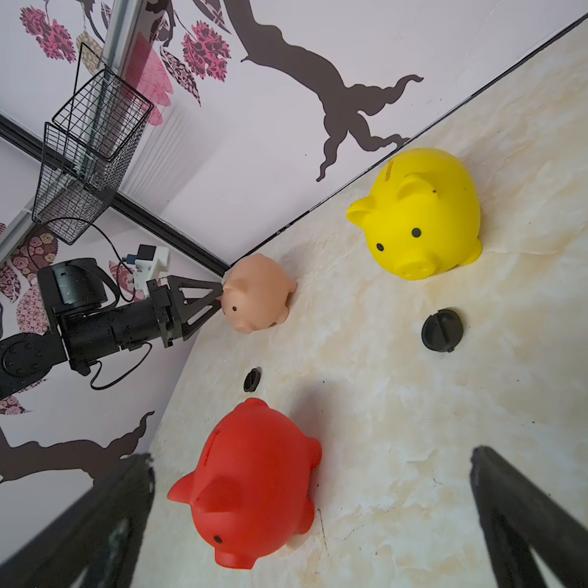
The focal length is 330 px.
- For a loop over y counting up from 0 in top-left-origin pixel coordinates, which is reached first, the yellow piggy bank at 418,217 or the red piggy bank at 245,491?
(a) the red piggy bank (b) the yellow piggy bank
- (b)
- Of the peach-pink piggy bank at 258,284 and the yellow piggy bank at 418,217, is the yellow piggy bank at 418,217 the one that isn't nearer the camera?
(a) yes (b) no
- (b)
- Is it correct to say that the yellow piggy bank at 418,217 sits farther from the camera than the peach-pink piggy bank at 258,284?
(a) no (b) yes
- (a)
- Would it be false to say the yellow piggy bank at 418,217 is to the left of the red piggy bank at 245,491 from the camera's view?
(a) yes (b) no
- (a)
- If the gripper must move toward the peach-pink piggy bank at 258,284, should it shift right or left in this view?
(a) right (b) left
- (b)
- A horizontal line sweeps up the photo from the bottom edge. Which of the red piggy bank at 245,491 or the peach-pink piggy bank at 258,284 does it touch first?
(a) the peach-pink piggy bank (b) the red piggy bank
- (b)
